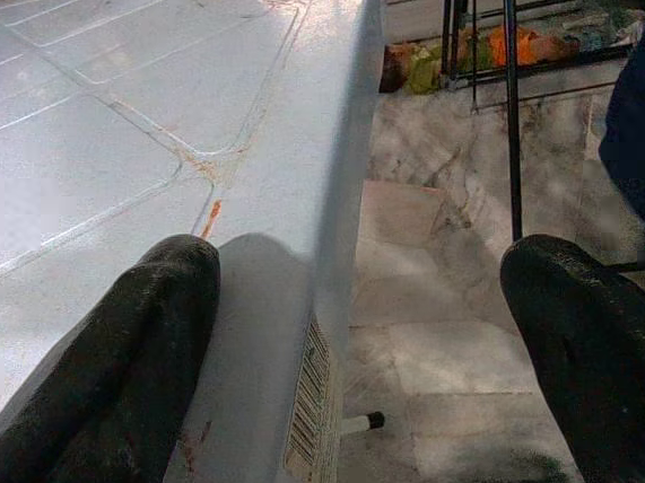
Depth estimate for the surface at (215,418), please. Measure in cm. Answer in JSON.
=> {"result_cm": 8.1}
Looking at this photo, what's the depth of the surface at (3,351) (cm)? Answer in JSON.
=> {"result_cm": 10.9}
please estimate depth for the surface at (608,298)
Measure in cm. Answer in JSON.
=> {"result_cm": 6.9}
At what distance from the camera does the surface at (382,366) appear (cm)? Answer in JSON.
=> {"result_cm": 84.3}
At what distance from the camera does the surface at (77,31) appear (cm)? Answer in JSON.
=> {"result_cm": 30.4}
How far does the surface at (472,254) lie from the point of view of this shot (cm)? Answer in JSON.
=> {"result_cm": 95.7}
